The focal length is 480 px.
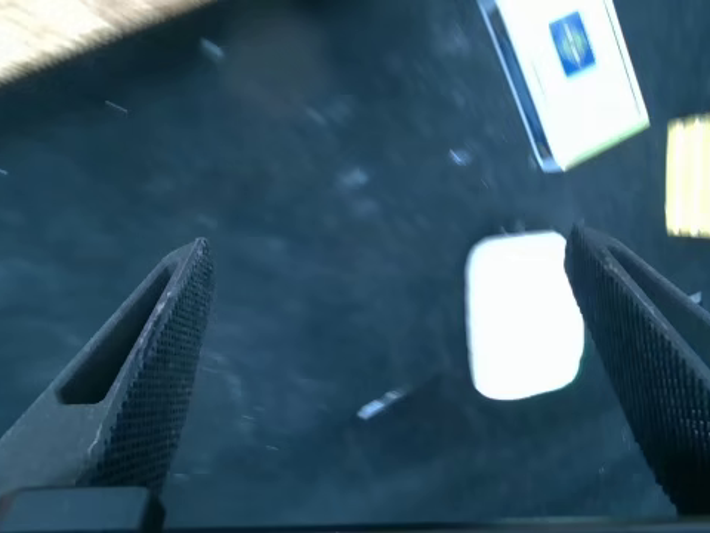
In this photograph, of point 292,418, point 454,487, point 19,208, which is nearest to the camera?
point 19,208

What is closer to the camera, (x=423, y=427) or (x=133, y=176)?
(x=133, y=176)

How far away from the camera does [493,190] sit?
0.256 m

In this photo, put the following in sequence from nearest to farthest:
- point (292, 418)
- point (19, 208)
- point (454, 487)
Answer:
point (19, 208)
point (292, 418)
point (454, 487)

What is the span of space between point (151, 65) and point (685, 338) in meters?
0.223

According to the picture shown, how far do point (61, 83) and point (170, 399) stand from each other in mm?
182

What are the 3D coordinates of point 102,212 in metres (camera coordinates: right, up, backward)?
(-0.115, 0.025, -0.216)

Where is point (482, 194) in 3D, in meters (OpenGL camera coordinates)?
(0.068, 0.038, -0.254)

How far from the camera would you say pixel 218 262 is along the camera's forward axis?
0.232 m

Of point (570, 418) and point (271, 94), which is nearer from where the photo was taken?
point (271, 94)

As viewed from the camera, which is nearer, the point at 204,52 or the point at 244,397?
the point at 204,52

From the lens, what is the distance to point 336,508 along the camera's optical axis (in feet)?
0.832

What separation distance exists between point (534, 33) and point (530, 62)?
0.046 ft

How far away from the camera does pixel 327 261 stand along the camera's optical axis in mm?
243

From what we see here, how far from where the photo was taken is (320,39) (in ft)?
0.742

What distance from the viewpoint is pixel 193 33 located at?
21.5 centimetres

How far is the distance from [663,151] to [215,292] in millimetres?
269

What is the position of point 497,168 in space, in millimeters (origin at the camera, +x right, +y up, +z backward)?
(76, 52, -255)

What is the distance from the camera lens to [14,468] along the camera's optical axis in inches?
2.46

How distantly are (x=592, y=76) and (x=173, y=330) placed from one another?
9.63 inches

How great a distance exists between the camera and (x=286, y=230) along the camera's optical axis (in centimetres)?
23.7

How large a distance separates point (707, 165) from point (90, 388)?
31.1 cm

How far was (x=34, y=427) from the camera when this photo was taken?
2.68 inches
